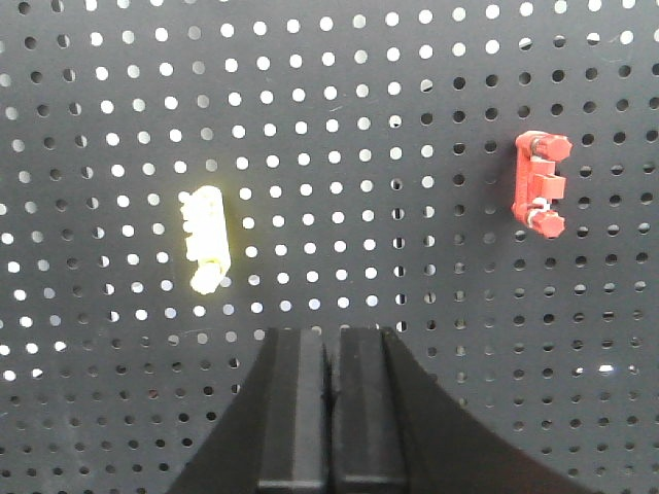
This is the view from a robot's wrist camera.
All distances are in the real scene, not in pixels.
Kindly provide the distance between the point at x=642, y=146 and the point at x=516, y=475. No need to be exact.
Around 258mm.
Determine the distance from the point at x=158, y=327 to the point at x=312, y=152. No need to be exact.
It comes to 132mm.
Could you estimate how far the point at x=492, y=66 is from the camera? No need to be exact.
About 256mm.
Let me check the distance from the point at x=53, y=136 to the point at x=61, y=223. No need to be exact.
Around 46mm.
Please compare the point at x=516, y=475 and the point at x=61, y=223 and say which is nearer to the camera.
The point at x=516, y=475, by the look of it.
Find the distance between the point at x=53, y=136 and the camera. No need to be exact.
The depth is 264mm.
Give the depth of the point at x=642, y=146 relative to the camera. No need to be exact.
Close to 267mm.
